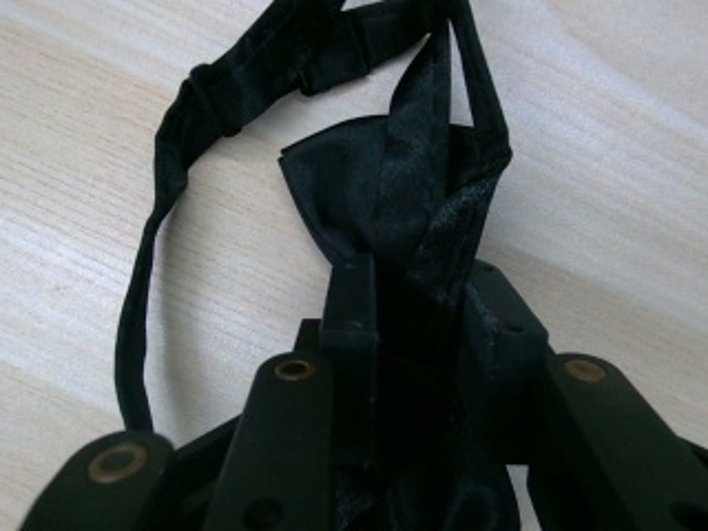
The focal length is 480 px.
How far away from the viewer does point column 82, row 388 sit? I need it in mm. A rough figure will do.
It's 127 millimetres away.
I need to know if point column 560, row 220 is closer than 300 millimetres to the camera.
Yes
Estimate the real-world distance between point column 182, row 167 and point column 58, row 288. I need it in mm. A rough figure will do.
Somewhere around 46 millimetres.
